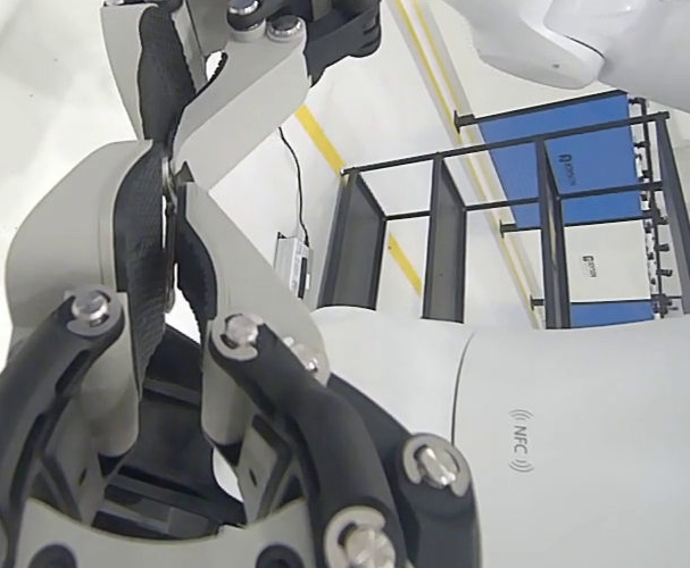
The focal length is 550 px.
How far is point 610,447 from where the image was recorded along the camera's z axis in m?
0.387

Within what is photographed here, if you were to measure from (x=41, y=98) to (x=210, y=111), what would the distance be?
212 millimetres

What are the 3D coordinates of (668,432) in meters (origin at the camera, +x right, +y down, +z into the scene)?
(0.179, 0.082, 0.377)

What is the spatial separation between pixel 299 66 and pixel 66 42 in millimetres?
234

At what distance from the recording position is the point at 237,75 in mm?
132

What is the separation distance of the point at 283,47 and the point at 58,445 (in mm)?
108

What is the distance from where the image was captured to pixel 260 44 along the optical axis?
137 millimetres

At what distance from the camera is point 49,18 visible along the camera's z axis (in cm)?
27.5

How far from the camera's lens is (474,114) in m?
4.086

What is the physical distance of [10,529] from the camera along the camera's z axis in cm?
5.9

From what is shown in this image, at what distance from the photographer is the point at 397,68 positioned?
3171 mm

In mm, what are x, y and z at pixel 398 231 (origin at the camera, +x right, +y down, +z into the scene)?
(273, -281, 3044)

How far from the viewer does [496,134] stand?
4.063 meters

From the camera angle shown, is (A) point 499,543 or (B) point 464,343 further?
(B) point 464,343

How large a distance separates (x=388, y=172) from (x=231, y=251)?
8.794ft

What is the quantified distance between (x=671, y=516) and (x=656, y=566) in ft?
0.092

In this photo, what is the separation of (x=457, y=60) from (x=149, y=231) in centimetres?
401.7

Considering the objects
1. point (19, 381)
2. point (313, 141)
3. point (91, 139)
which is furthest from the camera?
point (313, 141)

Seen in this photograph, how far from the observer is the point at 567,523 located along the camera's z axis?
38.0cm

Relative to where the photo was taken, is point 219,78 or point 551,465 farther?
point 551,465

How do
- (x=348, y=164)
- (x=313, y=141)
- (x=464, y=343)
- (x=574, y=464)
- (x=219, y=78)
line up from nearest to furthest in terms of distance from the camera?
(x=219, y=78) → (x=574, y=464) → (x=464, y=343) → (x=313, y=141) → (x=348, y=164)

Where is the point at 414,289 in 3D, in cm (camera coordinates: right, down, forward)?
(36.4, 1.9, 325.5)
